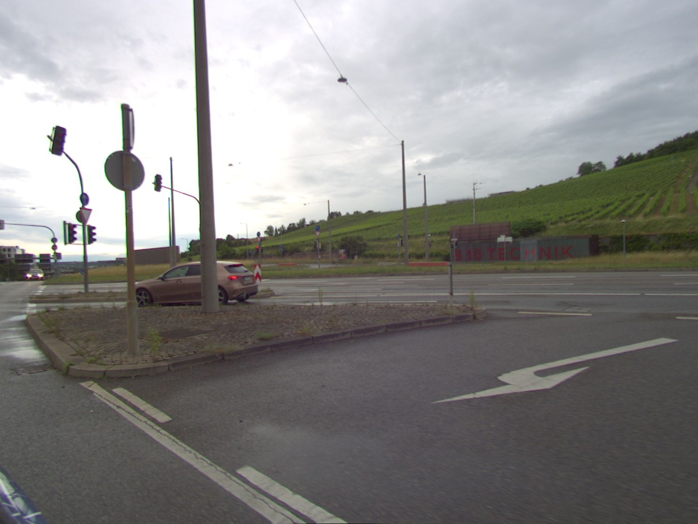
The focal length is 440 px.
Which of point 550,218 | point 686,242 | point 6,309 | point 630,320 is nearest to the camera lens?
point 630,320

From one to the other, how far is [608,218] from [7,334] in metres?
70.0

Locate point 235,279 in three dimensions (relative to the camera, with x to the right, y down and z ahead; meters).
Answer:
(-3.55, 0.53, 13.54)

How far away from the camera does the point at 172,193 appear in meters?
43.9

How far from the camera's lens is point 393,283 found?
2044 cm

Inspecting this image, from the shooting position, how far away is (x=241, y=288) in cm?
1360

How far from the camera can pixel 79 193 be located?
1932cm

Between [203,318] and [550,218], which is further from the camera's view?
[550,218]

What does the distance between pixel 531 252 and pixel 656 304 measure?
47.4 metres

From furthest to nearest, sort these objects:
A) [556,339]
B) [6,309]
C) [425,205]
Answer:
[425,205], [6,309], [556,339]

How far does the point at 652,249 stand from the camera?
49364 mm

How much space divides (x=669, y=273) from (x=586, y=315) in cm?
1195

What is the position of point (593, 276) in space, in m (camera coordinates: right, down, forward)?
(10.22, 0.58, 18.42)

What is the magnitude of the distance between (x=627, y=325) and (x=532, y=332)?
74.0 inches

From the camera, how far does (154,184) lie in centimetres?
2706

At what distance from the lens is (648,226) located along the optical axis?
52.3 meters

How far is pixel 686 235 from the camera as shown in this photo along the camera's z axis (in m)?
47.4

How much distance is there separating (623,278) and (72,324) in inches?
715

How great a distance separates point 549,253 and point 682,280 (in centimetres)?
4098

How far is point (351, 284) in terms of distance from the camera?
65.3ft

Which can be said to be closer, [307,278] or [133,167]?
[133,167]

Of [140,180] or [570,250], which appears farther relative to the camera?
[570,250]

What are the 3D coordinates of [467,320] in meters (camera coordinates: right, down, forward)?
(2.47, 1.20, 9.17)
